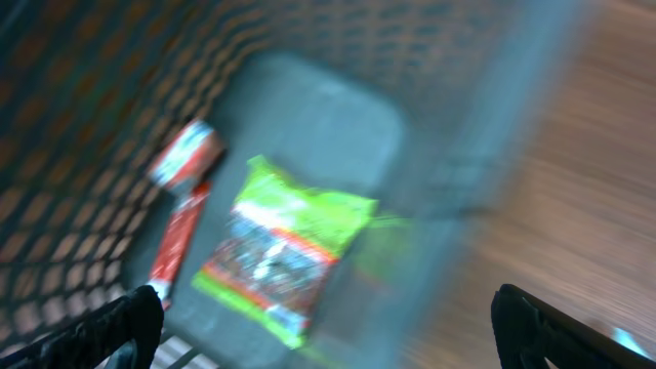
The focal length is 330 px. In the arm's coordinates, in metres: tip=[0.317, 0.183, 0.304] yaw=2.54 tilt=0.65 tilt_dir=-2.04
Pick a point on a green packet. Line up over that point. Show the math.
Green packet: pixel (294, 224)
Where the gripper would land: (352, 261)
Gap right in the image ≈ -0.063 m
Gap up in the image ≈ 0.040 m
Image right, in the arm's axes = (cos(yaw), sin(yaw)) = (cos(2.54), sin(2.54)) = (-0.824, 0.566)
Image up, in the arm's axes = (-sin(yaw), cos(yaw)) = (-0.566, -0.824)
Move = gap right × image right + gap up × image up = -0.063 × (-0.824, 0.566) + 0.040 × (-0.566, -0.824) = (0.029, -0.069) m
Goal = tip + move = (0.317, 0.183) + (0.029, -0.069) = (0.346, 0.114) m
Distance to move = √(0.029² + (-0.069)²) = 0.075 m
Lined up before the move (within 0.02 m)? 0.075 ≥ 0.02, so no
